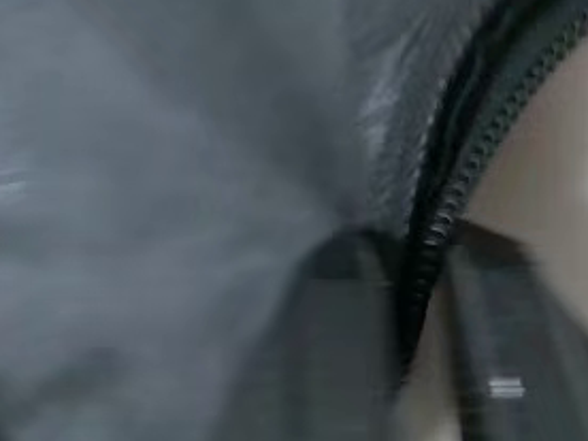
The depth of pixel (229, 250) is 0.11 m.
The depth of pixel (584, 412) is 0.07 m.
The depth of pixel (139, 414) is 0.11 m.
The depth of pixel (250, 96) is 0.11 m.
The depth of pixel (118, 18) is 0.12 m.
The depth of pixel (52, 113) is 0.12 m.
